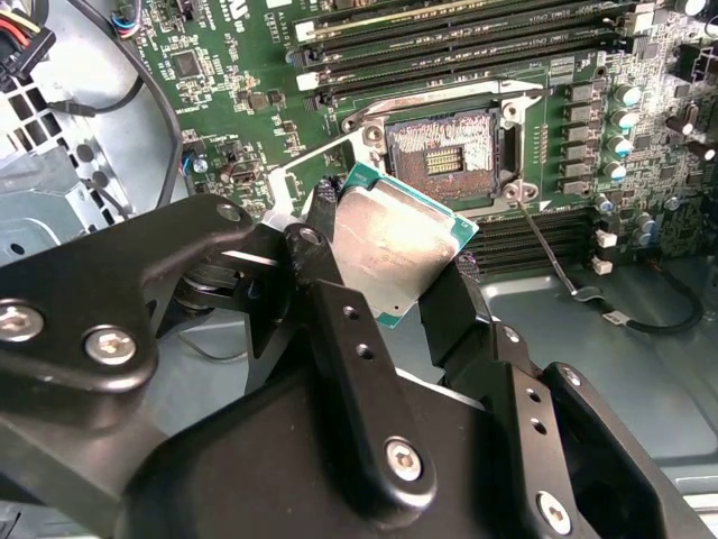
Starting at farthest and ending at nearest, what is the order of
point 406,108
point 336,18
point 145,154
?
point 145,154 → point 406,108 → point 336,18

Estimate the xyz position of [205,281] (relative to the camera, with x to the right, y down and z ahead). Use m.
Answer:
(-0.037, 0.003, 0.107)

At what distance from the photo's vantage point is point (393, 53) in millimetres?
210

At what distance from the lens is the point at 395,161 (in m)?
0.24

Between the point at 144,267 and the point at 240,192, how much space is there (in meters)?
0.19

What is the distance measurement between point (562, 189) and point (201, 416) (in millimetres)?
240

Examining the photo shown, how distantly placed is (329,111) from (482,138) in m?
0.08

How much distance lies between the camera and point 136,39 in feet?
0.69

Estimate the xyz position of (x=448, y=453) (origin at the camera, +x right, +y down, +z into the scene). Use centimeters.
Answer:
(1.6, 3.2, 7.7)

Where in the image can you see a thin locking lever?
[552,256]

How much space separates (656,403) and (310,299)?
0.20m

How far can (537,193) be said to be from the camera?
0.25m

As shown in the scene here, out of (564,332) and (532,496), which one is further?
(564,332)

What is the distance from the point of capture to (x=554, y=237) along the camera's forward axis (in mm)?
272

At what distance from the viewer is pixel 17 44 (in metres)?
0.18

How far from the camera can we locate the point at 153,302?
0.09 meters

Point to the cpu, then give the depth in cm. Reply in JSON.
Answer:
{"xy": [395, 240], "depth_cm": 14.1}

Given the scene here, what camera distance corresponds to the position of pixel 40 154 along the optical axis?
18.9 centimetres

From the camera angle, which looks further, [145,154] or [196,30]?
[145,154]
